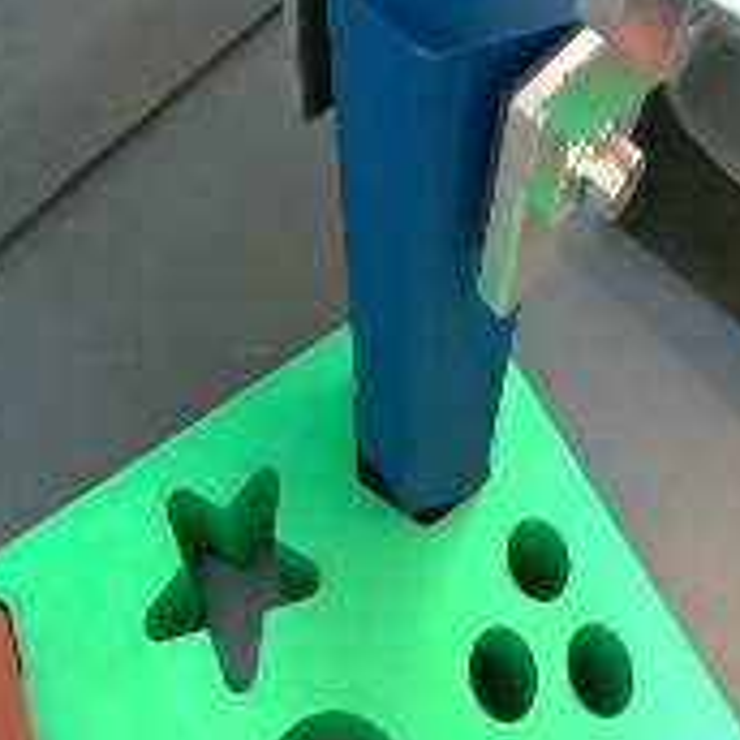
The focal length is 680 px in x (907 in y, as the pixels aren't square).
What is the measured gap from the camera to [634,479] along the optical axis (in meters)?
0.301

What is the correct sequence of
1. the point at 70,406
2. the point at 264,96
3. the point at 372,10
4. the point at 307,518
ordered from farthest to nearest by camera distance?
the point at 264,96 > the point at 70,406 > the point at 307,518 > the point at 372,10

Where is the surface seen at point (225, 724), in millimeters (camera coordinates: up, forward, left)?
(-80, 208, 43)

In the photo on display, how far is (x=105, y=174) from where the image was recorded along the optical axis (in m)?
0.346

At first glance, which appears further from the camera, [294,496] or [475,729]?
[294,496]

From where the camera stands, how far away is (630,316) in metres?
0.334

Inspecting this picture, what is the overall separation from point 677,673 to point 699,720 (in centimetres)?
1.1

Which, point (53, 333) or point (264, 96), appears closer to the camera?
point (53, 333)

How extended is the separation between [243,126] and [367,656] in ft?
0.766

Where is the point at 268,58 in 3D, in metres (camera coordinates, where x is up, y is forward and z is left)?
(0.137, 0.385, 0.059)

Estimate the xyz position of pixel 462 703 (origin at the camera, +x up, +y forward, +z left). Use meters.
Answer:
(-0.077, 0.214, -0.029)

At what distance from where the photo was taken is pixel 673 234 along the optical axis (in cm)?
33.4

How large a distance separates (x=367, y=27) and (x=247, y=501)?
15.5cm

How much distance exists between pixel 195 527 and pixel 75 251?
13.7 centimetres

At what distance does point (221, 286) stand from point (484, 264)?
208 mm

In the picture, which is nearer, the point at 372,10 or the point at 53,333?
the point at 372,10

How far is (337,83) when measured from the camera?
13.9cm

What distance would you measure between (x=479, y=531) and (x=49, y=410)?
19.0 centimetres

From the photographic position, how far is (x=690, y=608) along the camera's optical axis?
28.0 cm

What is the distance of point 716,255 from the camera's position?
1.060 ft

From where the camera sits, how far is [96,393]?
0.984 ft

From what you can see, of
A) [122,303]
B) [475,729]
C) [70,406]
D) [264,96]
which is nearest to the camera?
[475,729]

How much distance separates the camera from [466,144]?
12.7cm
